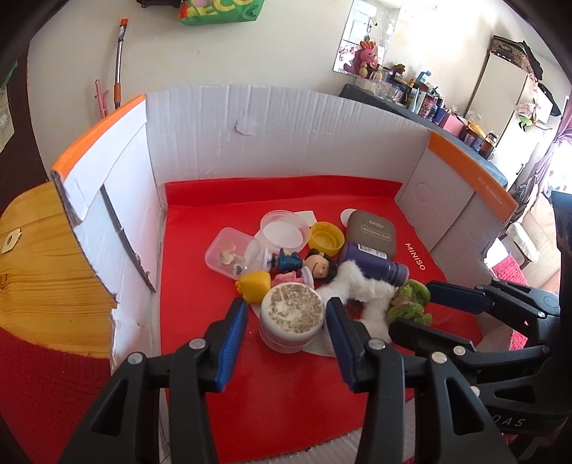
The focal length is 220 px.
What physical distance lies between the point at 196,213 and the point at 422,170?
240 mm

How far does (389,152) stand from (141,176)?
0.726ft

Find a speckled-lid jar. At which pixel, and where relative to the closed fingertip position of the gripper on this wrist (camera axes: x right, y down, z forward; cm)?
[291,318], offset (0.3, 0.1, -2.5)

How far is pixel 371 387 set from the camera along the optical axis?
6.1 cm

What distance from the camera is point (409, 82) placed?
886 millimetres

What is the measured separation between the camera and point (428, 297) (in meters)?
0.135

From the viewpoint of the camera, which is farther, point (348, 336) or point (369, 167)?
point (369, 167)

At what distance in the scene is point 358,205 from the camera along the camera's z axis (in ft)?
0.734

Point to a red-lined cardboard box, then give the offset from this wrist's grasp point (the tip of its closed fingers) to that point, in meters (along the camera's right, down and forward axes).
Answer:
[286, 118], offset (0.000, -0.134, 0.018)

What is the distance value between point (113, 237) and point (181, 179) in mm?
95

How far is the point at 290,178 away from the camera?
0.192 metres

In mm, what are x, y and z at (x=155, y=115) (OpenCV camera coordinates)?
(-92, -92, 113)

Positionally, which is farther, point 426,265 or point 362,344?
point 426,265

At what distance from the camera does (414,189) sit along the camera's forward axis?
219 mm

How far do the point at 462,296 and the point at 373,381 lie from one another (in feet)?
0.392

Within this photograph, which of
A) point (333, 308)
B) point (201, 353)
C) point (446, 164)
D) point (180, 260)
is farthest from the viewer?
point (446, 164)

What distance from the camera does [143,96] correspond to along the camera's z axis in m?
0.097

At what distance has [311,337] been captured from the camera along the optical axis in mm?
105

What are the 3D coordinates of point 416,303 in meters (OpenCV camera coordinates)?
(0.088, 0.038, 0.127)
